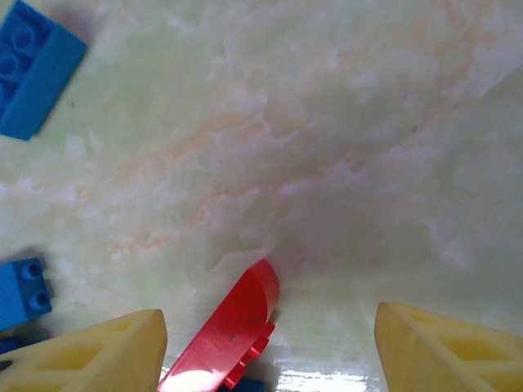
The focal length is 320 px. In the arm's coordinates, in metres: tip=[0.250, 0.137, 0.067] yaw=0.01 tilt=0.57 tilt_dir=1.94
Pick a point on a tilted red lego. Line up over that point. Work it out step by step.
Tilted red lego: at (225, 331)
Where the gripper would land: (296, 285)
Gap right in the image ≈ -0.023 m
Gap up in the image ≈ -0.012 m
Image right, in the arm's axes = (cos(yaw), sin(yaw)) = (cos(0.01), sin(0.01)) = (1.000, 0.010)
Image up, in the arm's axes = (-sin(yaw), cos(yaw)) = (-0.010, 1.000)
Move = gap right * image right + gap up * image up = -0.023 * (1.000, 0.010) + (-0.012) * (-0.010, 1.000) = (-0.023, -0.012) m
Target = tip + move = (0.250, 0.137) + (-0.023, -0.012) = (0.227, 0.125) m
Distance to move = sqrt((-0.023)^2 + (-0.012)^2) = 0.026 m
Lined up before moving (within 0.02 m)? 0.026 >= 0.02, so no
